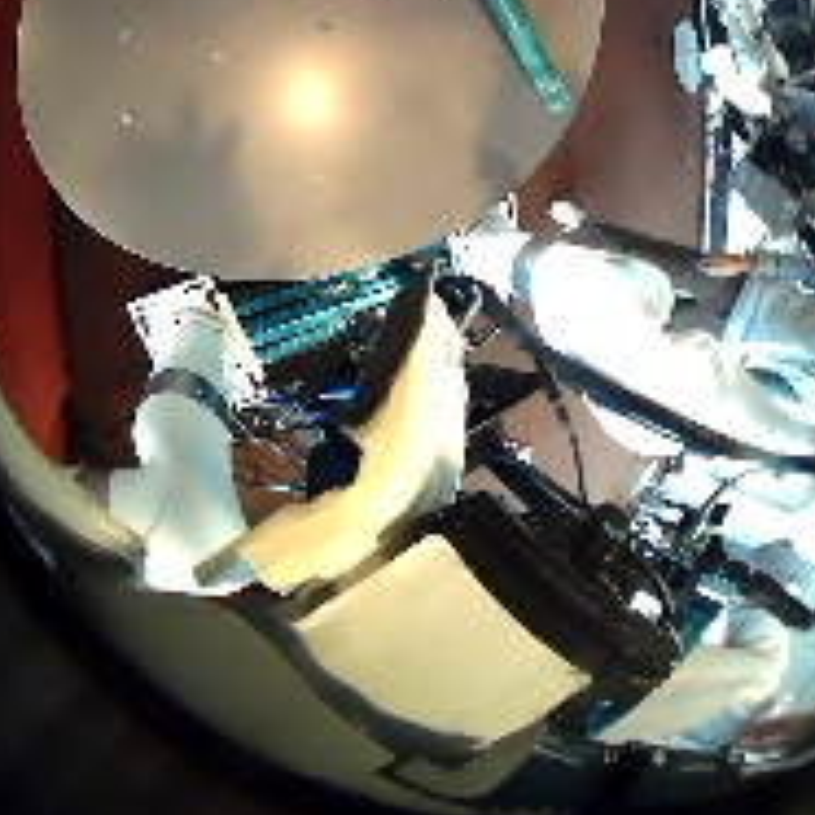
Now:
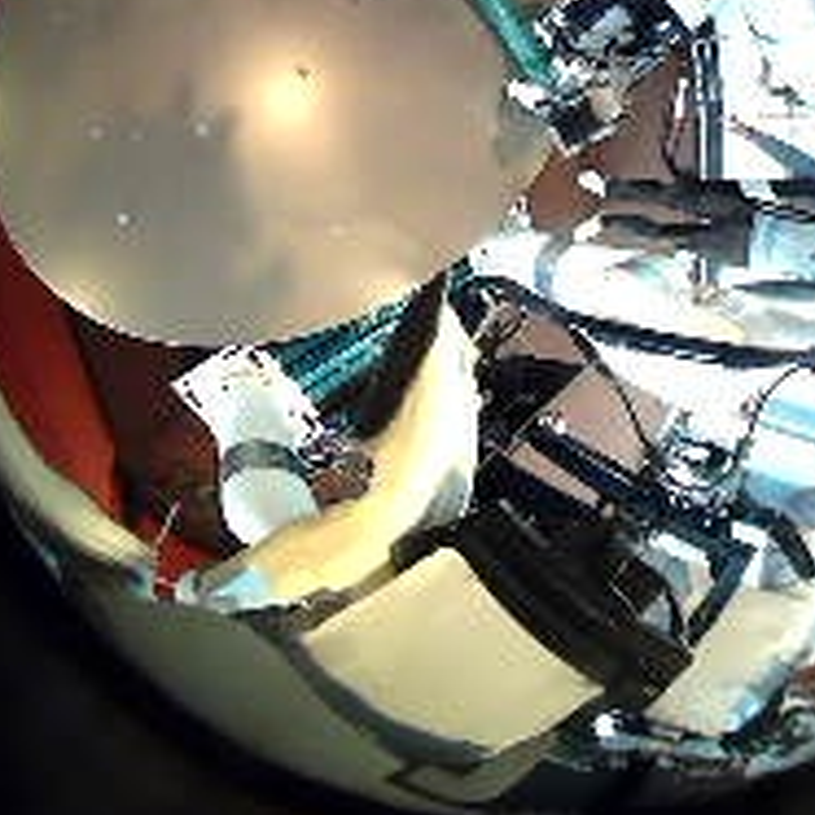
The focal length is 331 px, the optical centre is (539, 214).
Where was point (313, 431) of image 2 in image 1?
[255, 395]
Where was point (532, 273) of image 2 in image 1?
[510, 276]
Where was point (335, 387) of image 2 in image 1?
[287, 355]
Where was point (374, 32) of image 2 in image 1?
[391, 18]
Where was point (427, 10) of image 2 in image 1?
[442, 10]
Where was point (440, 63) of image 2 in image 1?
[446, 56]
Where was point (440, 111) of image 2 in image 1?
[439, 99]
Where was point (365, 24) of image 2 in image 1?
[384, 9]
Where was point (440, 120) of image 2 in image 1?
[437, 107]
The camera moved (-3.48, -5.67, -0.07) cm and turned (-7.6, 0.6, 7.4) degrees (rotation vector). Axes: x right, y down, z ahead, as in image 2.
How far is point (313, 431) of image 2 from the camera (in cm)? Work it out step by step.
Same point in image 1: (255, 395)
Lens distortion: too large to triangulate
Estimated depth ~ 35.1 cm
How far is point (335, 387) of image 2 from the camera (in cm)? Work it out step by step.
Same point in image 1: (287, 355)
Lens distortion: too large to triangulate
Estimated depth ~ 38.4 cm
